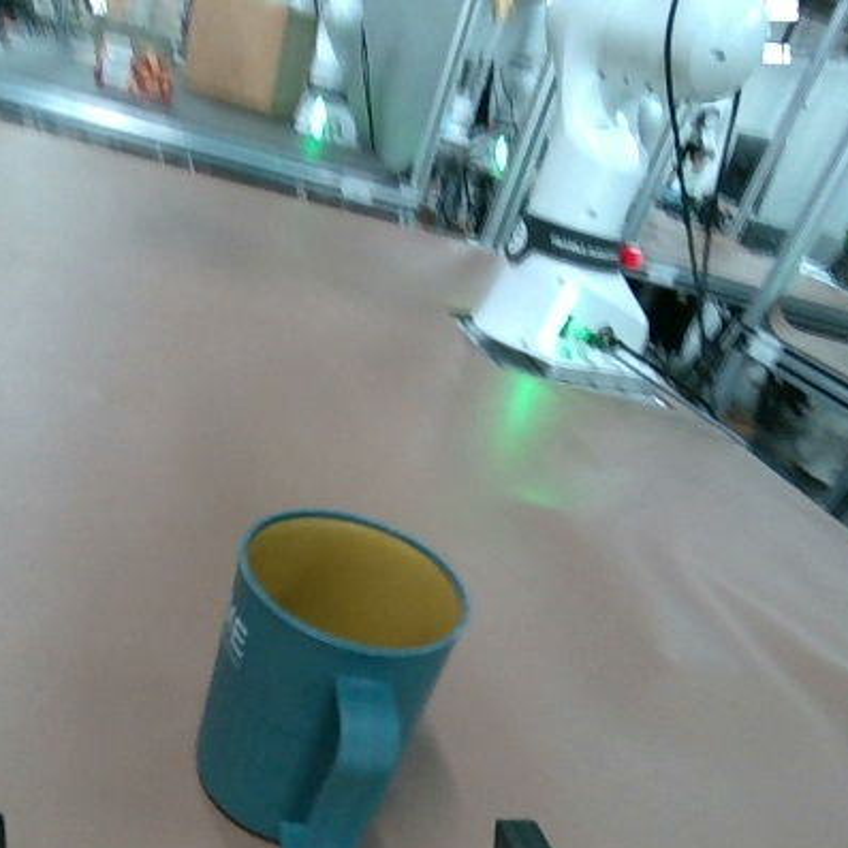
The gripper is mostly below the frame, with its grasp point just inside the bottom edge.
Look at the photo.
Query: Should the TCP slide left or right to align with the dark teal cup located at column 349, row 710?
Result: right
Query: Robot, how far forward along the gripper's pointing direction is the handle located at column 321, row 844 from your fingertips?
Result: 9.8 centimeters
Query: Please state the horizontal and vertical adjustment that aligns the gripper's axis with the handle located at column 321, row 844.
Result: right 1.5 centimeters; down 5.1 centimeters
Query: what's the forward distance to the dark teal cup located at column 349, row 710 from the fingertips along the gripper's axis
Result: 8.4 centimeters
